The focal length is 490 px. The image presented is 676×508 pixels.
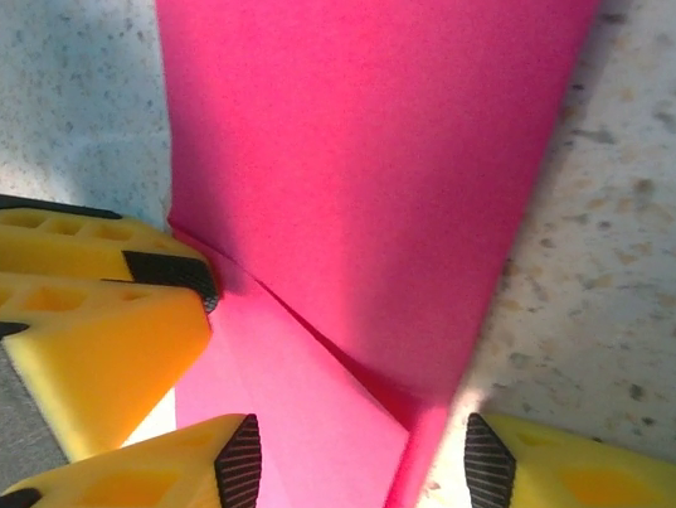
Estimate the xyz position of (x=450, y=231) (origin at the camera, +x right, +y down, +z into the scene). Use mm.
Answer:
(19, -4, 84)

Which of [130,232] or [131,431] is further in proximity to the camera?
[130,232]

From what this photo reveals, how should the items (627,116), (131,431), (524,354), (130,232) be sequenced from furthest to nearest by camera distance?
(130,232)
(131,431)
(524,354)
(627,116)

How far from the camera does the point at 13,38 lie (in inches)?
7.11

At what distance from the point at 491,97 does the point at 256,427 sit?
0.228ft

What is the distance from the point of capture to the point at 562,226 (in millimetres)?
71

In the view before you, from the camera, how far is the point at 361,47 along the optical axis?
8.5 cm

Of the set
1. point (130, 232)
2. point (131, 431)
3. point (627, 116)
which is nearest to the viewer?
point (627, 116)

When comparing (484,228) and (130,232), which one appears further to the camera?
(130,232)

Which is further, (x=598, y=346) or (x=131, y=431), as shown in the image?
(x=131, y=431)

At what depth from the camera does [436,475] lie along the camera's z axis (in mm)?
104

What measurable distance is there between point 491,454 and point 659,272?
0.04 m

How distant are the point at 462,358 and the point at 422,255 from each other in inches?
0.81

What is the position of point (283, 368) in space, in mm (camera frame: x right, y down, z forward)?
(-14, 30, 129)

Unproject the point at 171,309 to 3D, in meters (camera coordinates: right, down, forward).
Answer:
(-0.037, 0.012, 0.110)

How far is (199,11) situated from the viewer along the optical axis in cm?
10.9

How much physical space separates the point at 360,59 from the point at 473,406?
66mm

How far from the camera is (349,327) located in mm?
108

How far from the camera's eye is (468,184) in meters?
0.08

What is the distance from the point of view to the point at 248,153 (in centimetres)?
11.4

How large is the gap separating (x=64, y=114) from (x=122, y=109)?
1.66 inches

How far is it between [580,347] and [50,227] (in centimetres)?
13.0

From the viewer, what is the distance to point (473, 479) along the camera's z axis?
0.285 feet
